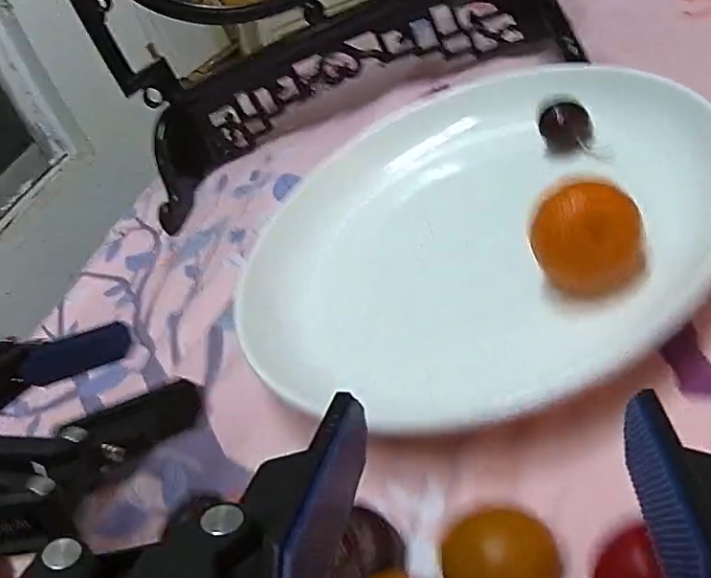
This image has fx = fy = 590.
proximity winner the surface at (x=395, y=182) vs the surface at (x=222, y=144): The surface at (x=395, y=182)
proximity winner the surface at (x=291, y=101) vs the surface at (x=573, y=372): The surface at (x=573, y=372)
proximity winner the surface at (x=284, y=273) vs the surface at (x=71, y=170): The surface at (x=284, y=273)
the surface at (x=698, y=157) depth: 232 mm
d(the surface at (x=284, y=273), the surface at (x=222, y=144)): 273 mm
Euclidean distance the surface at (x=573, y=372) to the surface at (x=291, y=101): 409 mm
